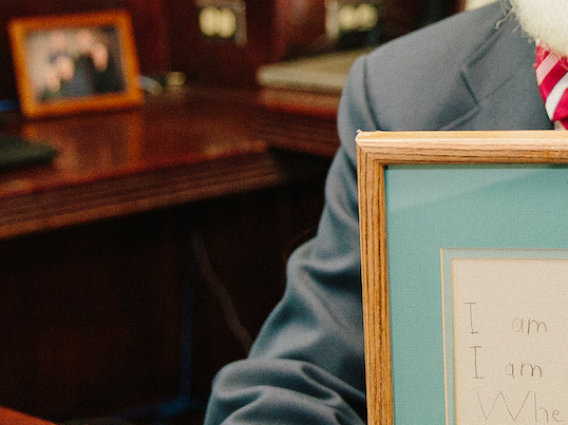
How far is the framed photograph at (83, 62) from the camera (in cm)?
340.4
